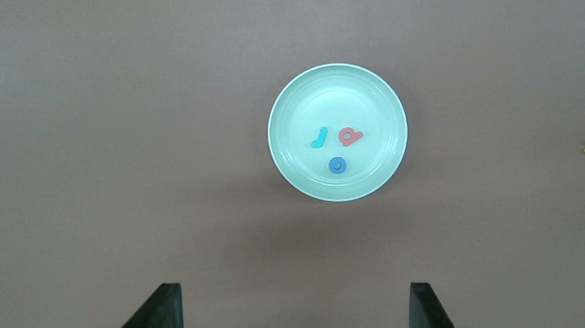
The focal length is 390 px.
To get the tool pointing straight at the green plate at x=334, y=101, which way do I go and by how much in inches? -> Slide 1.1 inches right and 3.6 inches up.
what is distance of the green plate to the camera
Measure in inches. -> 22.0 inches from the camera.
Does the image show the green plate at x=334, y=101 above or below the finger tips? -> The green plate at x=334, y=101 appears above the finger tips in the image.
